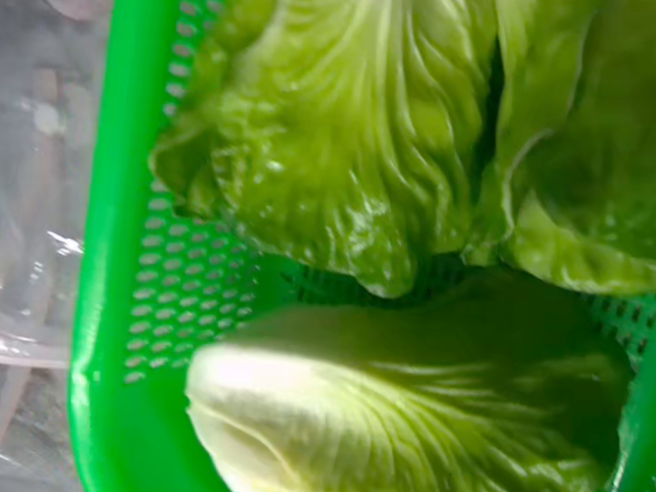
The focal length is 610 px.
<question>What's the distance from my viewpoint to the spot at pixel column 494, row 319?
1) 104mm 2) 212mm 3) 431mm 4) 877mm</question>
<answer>2) 212mm</answer>
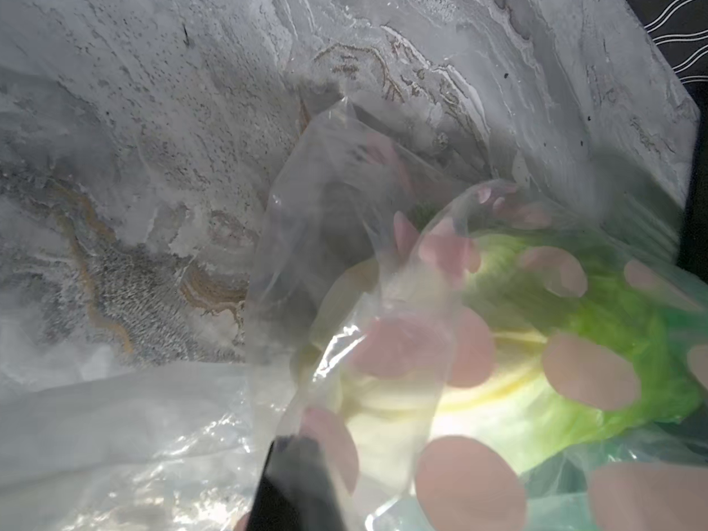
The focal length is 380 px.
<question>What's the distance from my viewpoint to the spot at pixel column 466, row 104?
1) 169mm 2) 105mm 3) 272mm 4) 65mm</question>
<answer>3) 272mm</answer>
